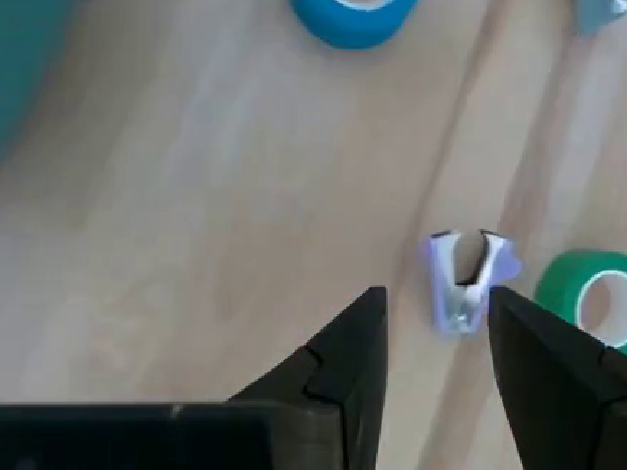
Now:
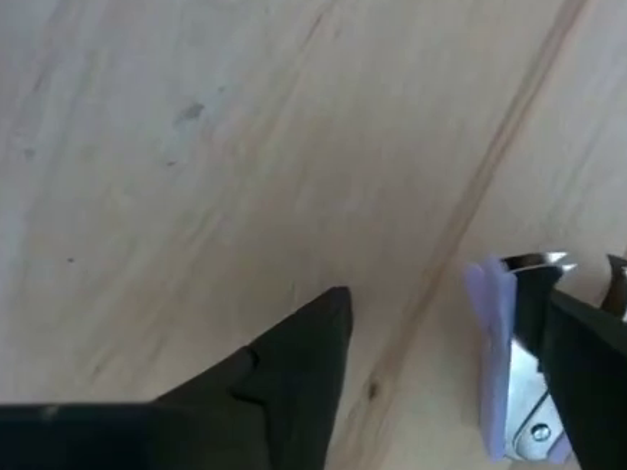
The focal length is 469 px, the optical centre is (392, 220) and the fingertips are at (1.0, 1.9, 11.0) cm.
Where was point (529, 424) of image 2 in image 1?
[456, 313]
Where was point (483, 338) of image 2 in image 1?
[429, 274]
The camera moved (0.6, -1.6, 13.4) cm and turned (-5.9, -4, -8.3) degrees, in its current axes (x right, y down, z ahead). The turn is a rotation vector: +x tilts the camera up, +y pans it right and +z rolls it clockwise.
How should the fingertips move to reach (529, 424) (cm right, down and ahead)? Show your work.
Match in image 1: (456, 313)
Lens distortion: small
Corrected for the turn = (456, 313) rotated by (5.9, 4, 8.3) degrees = (478, 275)
Shift in y = 275 - 424 = -149 px
Pixels from centre = 275 - 220 = 55 px
Depth = (focal length * move down - pixels from centre * move ahead) / shift = (469 * (-1.6) - 55 * 13.4) / (-149) = (-750.4 - 737) / (-149) = -1487.4 / (-149) = 10.0 cm
Right of the camera = (x - centre x) * depth / focal length = (529 - 392) * 10.0 / 469 = 2.9 cm
Down from the camera = (y - centre y) * depth / focal length = (424 - 220) * 10.0 / 469 = 4.3 cm
Offset = (right, down, depth) - fingertips = (2.9, 4.3, 10.0) - (1.0, 1.9, 11.0) = (1.9, 2.4, -1.0) cm
Between the fingers? no
